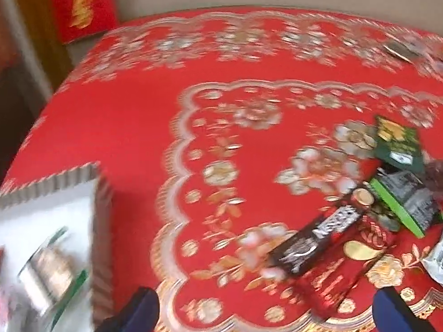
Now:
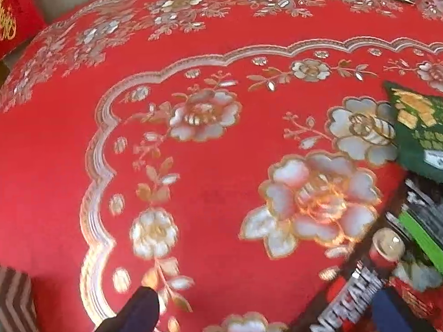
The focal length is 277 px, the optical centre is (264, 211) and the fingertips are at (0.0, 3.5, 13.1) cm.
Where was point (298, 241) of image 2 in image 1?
[309, 189]
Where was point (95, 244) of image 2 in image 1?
[176, 173]
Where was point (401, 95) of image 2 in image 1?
[384, 122]
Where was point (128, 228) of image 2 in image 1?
[203, 168]
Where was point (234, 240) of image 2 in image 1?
[271, 183]
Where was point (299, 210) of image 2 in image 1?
[312, 174]
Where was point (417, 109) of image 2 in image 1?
[392, 131]
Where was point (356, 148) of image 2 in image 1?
[349, 148]
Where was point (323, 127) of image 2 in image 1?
[331, 134]
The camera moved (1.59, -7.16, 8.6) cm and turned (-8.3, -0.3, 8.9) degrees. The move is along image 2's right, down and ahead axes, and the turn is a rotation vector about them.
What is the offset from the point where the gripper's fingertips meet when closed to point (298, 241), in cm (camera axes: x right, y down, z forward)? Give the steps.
In image 1: (309, 189)
Lens distortion: small
Corrected for the turn = (309, 189) rotated by (8.3, 0.3, -8.9) degrees = (304, 141)
Parallax in y = 141 - 241 = -100 px
Pixels from centre = 141 - 211 = -70 px
Depth = (focal length * move down - pixels from centre * move ahead) / parallax = (277 * (-7.16) - (-70) * 8.6) / (-100) = (-1983.32 - (-602)) / (-100) = -1381.32 / (-100) = 13.8 cm
Right of the camera = (x - centre x) * depth / focal length = (298 - 264) * 13.8 / 277 = 1.7 cm
Down from the camera = (y - centre y) * depth / focal length = (241 - 211) * 13.8 / 277 = 1.5 cm
Offset = (right, down, depth) - fingertips = (1.7, 1.5, 13.8) - (0.0, 3.5, 13.1) = (1.7, -2.0, 0.7) cm
Between the fingers? maybe
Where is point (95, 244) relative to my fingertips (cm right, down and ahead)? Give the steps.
In image 1: (176, 173)
Lens distortion: significant, but it mostly cancels in the depth
Corrected for the turn = (176, 173) rotated by (8.3, 0.3, -8.9) degrees = (167, 146)
Parallax in y = 146 - 244 = -98 px
Pixels from centre = 146 - 211 = -65 px
Depth = (focal length * move down - pixels from centre * move ahead) / parallax = (277 * (-7.16) - (-65) * 8.6) / (-98) = (-1983.32 - (-559)) / (-98) = -1424.32 / (-98) = 14.5 cm
Right of the camera: about -10.3 cm
Down from the camera: about 2.0 cm
Offset = (right, down, depth) - fingertips = (-10.3, 2.0, 14.5) - (0.0, 3.5, 13.1) = (-10.3, -1.5, 1.4) cm
Between the fingers? no
